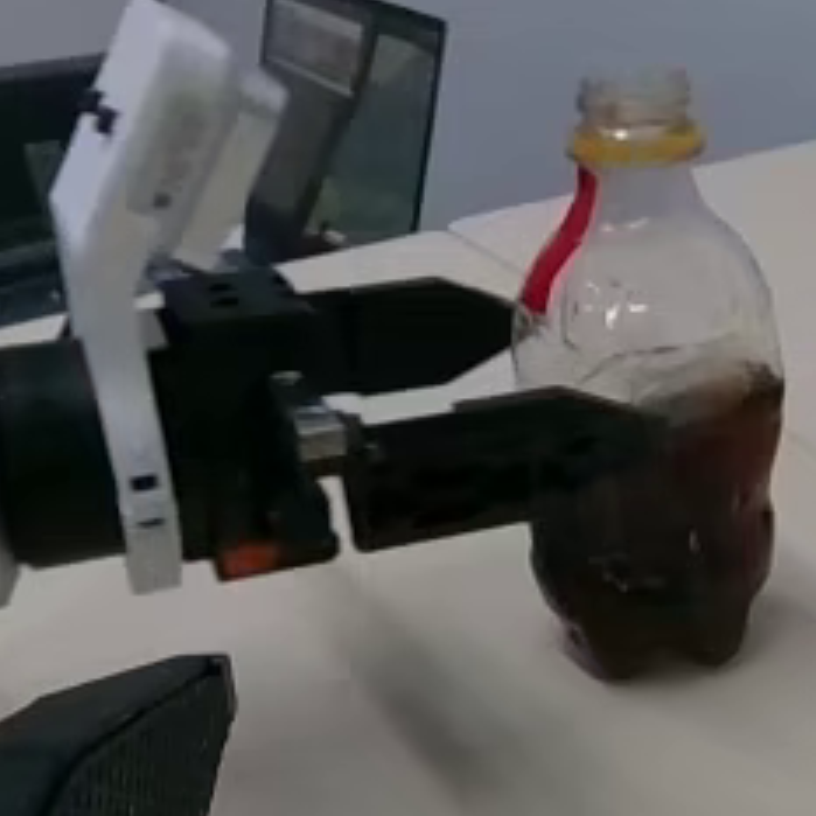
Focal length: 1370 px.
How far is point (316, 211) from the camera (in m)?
0.951
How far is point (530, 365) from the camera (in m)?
0.322
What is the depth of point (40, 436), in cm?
26.9
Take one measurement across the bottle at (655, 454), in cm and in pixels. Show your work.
Real size ≈ 14.4 cm
Edges: (619, 83), (676, 658)
Size in pixels = √((676 - 619)² + (658 - 83)²) = 578 px
